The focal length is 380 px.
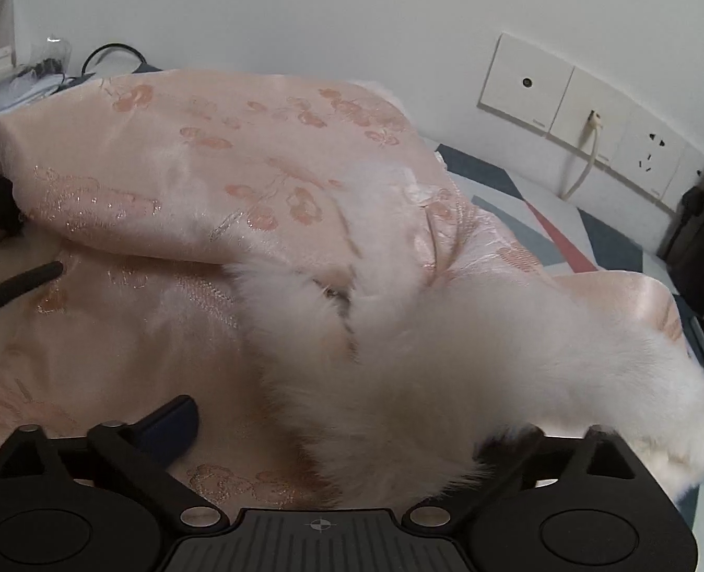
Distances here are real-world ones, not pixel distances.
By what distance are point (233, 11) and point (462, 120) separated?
1.014ft

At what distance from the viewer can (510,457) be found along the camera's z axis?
7.3 centimetres

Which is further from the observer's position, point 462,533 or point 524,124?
point 524,124

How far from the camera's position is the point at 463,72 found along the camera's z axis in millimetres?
368

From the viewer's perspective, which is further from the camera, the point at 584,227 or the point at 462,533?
the point at 584,227

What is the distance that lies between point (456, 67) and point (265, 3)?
0.770ft

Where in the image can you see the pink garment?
[209, 182]

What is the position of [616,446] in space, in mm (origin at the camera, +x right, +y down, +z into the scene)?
(63, 36, 70)

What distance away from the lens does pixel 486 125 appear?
397 mm

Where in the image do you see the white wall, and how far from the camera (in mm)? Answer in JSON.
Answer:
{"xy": [334, 7], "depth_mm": 360}

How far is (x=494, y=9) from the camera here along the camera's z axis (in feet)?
1.019

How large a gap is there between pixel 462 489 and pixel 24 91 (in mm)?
739

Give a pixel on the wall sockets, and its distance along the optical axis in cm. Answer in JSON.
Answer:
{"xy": [589, 124], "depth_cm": 34.5}

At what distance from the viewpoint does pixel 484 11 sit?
31.6 cm

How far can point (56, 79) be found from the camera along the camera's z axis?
42.0 cm

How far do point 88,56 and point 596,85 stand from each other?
709 mm

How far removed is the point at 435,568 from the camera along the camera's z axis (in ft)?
0.141

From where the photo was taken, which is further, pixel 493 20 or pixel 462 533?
pixel 493 20

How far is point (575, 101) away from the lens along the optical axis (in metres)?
0.338

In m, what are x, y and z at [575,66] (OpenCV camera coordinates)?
(0.240, -0.233, 0.315)
